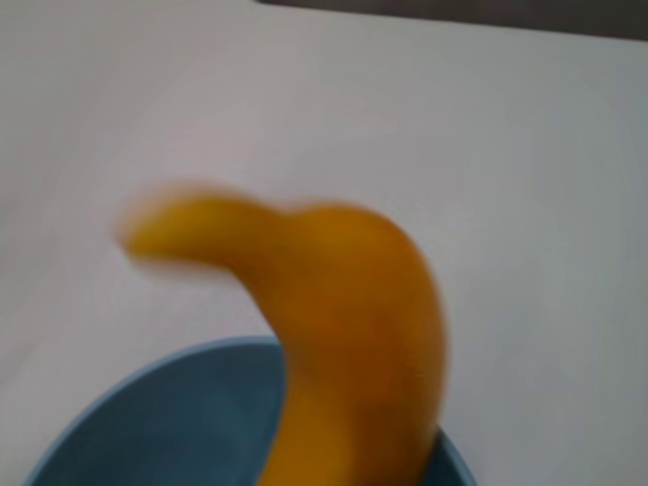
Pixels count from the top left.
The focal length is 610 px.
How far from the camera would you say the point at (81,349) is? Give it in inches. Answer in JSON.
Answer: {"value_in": 13.1}
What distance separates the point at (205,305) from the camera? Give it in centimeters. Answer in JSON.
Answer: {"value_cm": 33.3}
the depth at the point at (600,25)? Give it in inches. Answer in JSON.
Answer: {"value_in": 16.4}
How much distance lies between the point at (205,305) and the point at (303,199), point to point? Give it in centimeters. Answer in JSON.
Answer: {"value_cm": 8.4}
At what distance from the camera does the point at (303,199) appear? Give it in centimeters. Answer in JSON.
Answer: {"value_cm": 36.3}
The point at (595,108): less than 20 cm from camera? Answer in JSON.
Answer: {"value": false}
